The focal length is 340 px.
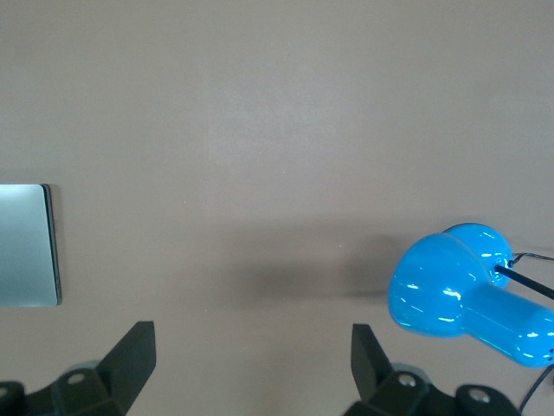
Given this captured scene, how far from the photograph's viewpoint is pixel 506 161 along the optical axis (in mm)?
537

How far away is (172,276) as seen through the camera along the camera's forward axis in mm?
572

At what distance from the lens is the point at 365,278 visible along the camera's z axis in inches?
22.31

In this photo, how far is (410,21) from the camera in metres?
0.513

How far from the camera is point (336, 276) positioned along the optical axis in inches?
22.33

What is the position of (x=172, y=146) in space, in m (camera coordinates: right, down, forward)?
(-0.173, -0.103, 0.544)

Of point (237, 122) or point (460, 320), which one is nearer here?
point (460, 320)

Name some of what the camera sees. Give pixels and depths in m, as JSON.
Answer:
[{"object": "glossy blue lamp", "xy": [471, 295], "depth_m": 0.308}]

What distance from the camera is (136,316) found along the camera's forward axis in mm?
582

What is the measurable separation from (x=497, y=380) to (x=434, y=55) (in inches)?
22.24

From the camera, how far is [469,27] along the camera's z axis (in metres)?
0.512

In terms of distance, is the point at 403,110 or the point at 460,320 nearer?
the point at 460,320

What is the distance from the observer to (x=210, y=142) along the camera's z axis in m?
0.542

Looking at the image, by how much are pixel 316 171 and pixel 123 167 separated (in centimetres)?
31.7

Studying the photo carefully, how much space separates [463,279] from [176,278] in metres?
0.437

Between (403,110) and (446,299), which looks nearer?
(446,299)

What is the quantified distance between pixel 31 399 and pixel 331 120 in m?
0.502

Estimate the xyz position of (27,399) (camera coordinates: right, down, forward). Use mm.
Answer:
(-77, 58, 101)
